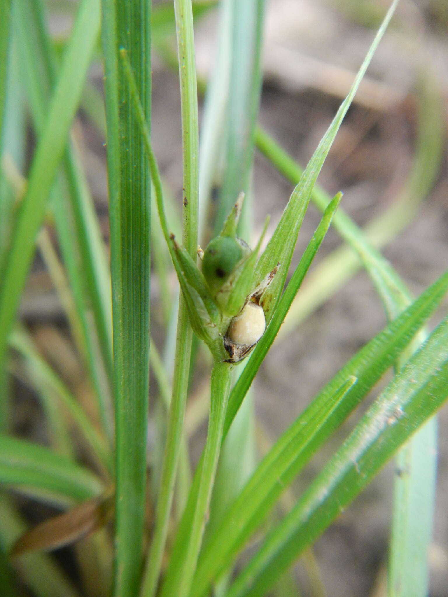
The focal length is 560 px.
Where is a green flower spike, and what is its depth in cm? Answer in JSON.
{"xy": [223, 291], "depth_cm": 3.3}
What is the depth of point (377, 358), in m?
0.045
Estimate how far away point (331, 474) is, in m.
0.047
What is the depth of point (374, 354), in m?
0.046
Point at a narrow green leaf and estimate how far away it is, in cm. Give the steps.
Pixel: (281, 313)
Edges: (225, 427), (340, 194)
Apparent size = √((340 - 225)² + (427 - 194)²) = 260 px
Real size ≈ 1.8 cm
Distance = focal length × real size / apparent size = 560 × 1.8 / 260 = 3.9 cm
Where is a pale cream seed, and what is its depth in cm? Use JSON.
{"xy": [247, 325], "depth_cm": 3.4}
